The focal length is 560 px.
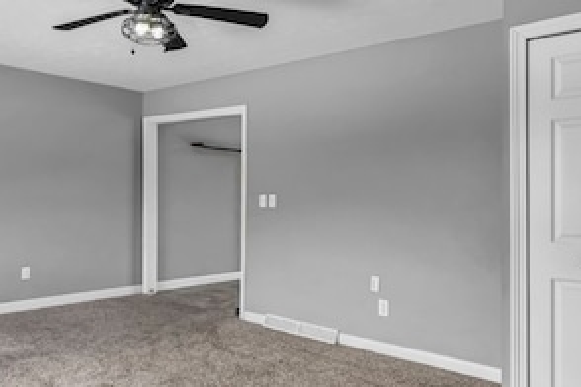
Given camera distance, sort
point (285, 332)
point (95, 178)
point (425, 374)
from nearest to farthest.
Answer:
point (425, 374) → point (285, 332) → point (95, 178)

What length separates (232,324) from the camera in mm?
4998

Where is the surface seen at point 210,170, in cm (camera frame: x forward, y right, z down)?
(724, -109, -29)

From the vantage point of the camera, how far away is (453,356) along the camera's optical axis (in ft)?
13.2

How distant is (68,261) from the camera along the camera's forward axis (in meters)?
5.59

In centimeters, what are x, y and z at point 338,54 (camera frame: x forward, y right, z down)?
(475, 37, -115)

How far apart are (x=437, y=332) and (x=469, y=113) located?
5.11 feet

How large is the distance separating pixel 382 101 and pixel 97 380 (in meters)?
2.92

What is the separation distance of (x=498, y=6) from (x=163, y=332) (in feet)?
11.3

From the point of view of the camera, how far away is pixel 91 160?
5823mm

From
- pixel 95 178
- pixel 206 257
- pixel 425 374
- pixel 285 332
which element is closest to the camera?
pixel 425 374

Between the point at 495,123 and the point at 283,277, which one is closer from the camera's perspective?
the point at 495,123

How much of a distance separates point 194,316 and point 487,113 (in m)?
3.09

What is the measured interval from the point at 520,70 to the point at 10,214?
4.47 meters

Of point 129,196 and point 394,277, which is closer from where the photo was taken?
point 394,277

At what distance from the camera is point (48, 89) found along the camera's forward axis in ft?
17.8

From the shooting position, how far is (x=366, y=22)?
4.00 m

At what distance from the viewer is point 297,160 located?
16.3ft

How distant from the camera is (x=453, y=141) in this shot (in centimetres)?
412

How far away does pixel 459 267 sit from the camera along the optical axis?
4.05 metres

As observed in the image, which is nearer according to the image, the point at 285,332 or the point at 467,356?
the point at 467,356

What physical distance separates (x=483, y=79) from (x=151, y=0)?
2.34 meters

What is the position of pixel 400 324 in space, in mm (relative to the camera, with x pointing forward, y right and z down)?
(4300, 798, 999)
